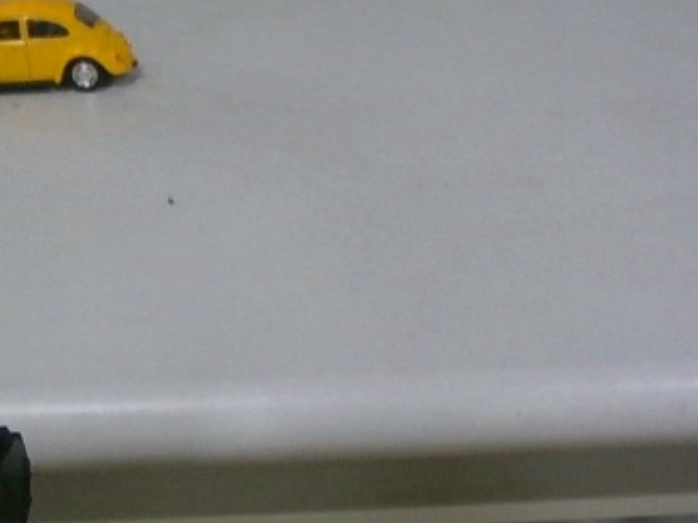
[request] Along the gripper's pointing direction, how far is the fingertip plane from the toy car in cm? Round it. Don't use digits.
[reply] thirty-seven centimetres
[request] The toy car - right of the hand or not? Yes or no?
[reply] no
